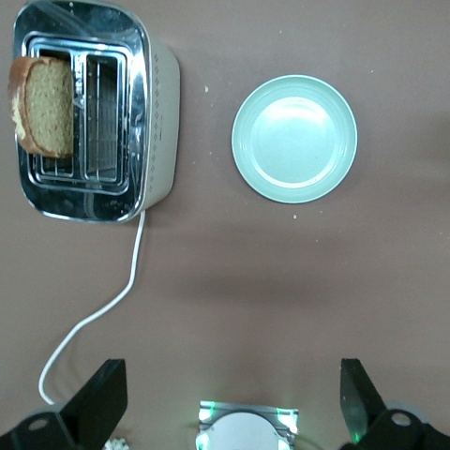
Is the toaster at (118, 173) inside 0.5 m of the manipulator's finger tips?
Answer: yes
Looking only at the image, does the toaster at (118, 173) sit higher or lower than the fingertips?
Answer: higher
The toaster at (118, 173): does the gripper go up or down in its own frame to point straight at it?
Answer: up
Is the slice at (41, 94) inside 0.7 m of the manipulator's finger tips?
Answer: yes
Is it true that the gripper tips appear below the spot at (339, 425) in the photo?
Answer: no
